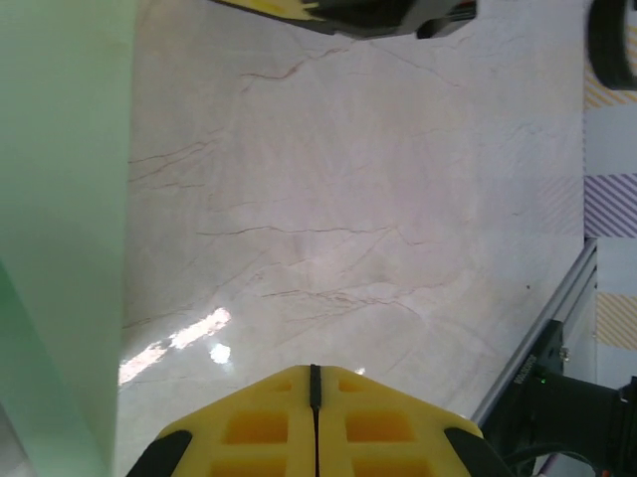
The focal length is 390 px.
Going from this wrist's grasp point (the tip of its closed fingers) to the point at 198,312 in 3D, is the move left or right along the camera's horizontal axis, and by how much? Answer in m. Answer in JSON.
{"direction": "left", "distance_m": 0.036}

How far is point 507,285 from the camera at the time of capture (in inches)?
12.07

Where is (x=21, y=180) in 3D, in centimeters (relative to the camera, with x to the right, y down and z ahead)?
(-6.5, -1.3, 8.6)

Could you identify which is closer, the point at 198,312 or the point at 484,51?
the point at 198,312

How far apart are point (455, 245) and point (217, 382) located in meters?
0.168

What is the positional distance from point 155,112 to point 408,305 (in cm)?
15.2

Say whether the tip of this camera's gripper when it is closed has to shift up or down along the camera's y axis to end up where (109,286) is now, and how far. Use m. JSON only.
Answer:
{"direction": "up", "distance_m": 0.023}

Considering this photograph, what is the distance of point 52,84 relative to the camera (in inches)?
3.52

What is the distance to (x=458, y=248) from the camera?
241mm

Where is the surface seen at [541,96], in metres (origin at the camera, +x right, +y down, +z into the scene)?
(0.199, -0.124, 0.335)

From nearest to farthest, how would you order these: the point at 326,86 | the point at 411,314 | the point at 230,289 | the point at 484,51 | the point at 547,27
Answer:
the point at 230,289, the point at 326,86, the point at 411,314, the point at 484,51, the point at 547,27

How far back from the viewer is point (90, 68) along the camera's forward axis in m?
0.095

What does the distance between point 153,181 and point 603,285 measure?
0.658m

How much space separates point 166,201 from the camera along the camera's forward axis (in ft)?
0.362

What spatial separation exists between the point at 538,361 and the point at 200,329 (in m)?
0.344

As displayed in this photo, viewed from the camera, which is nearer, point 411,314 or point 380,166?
point 380,166

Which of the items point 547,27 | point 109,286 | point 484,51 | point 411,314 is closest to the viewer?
point 109,286

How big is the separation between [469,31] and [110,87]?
0.217 metres

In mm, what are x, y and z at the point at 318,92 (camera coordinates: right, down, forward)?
(2, -56, 149)

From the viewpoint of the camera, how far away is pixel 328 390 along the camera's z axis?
0.247ft

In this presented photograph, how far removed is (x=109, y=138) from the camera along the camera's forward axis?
9.9 cm

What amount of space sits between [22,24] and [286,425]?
0.101m

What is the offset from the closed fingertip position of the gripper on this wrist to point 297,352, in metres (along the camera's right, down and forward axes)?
(-0.007, 0.008, 0.058)

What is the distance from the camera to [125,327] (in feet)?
0.344

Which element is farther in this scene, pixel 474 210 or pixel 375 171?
pixel 474 210

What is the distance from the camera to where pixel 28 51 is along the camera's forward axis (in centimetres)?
8.6

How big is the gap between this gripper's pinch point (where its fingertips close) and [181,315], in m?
0.048
